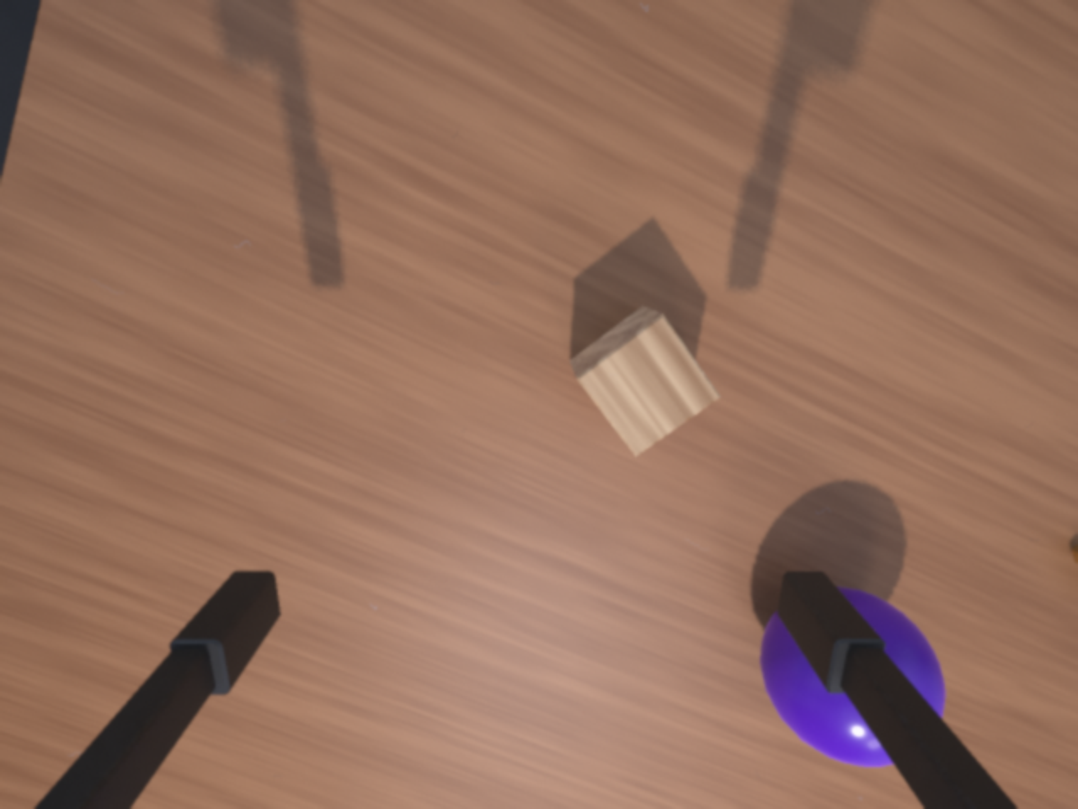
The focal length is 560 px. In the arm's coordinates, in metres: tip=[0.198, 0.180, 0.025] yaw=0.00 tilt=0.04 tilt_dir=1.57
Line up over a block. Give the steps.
Block: at (644, 380)
Spot straight below the gripper: (531, 471)
Gap right in the image ~ 0.032 m
Gap up in the image ~ 0.038 m
Image right, in the arm's axes = (cos(yaw), sin(yaw)) = (cos(0.00), sin(0.00)) = (1.000, 0.000)
Image up, in the arm's axes = (-sin(yaw), cos(yaw)) = (0.000, 1.000)
Move = gap right * image right + gap up * image up = 0.032 * (1.000, 0.000) + 0.038 * (0.000, 1.000) = (0.032, 0.038) m
Target = tip + move = (0.198, 0.180) + (0.032, 0.038) = (0.230, 0.218) m
Distance to move = sqrt(0.032**2 + 0.038**2) = 0.050 m
Lined up before moving (within 0.02 m)? 0.050 >= 0.02, so no
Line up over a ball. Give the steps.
Ball: at (834, 713)
Spot straight below the gripper: (531, 471)
Gap right in the image ~ 0.088 m
Gap up in the image ~ -0.056 m
Image right, in the arm's axes = (cos(yaw), sin(yaw)) = (cos(0.00), sin(0.00)) = (1.000, 0.000)
Image up, in the arm's axes = (-sin(yaw), cos(yaw)) = (0.000, 1.000)
Move = gap right * image right + gap up * image up = 0.088 * (1.000, 0.000) + (-0.056) * (0.000, 1.000) = (0.088, -0.056) m
Target = tip + move = (0.198, 0.180) + (0.088, -0.056) = (0.286, 0.124) m
Distance to move = sqrt(0.088**2 + (-0.056)**2) = 0.104 m
Lined up before moving (within 0.02 m)? 0.104 >= 0.02, so no
